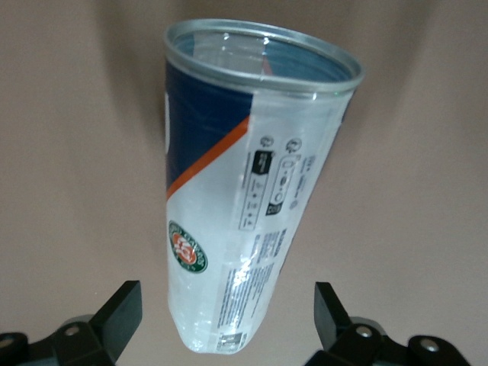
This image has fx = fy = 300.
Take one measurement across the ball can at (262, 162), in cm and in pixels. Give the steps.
Physical size ≈ 17.6 cm
Opposite edges: (261, 322), (264, 24)
Apparent size = √((264 − 261)² + (322 − 24)²) = 298 px
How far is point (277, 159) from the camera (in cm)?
10.1
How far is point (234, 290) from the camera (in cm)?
15.1
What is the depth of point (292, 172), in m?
0.106
